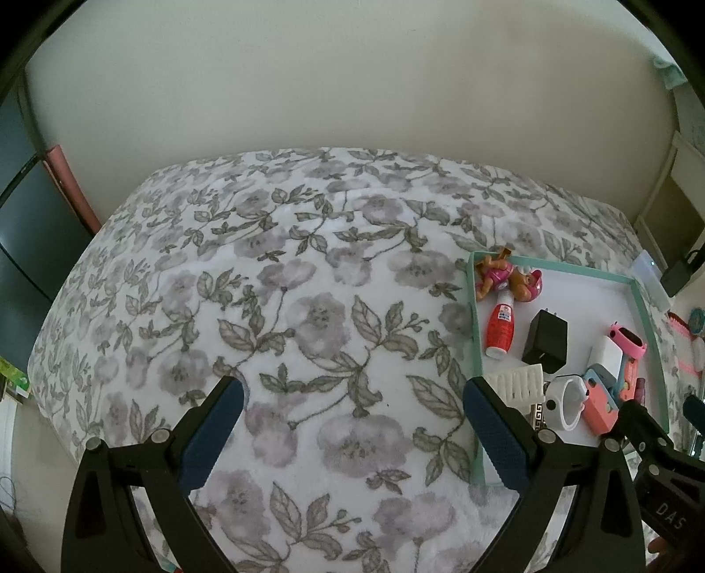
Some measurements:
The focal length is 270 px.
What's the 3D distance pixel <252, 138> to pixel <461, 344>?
60.1 centimeters.
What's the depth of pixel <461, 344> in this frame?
24.4 centimeters.
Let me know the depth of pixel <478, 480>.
16.6 centimeters.
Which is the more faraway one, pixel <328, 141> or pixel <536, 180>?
Pixel <328, 141>.
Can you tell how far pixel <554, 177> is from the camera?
40.5 centimeters.
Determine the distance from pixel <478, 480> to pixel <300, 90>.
65.1 centimeters.
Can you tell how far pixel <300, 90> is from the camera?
41.2 centimeters.
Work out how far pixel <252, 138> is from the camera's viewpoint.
51.2 centimeters.
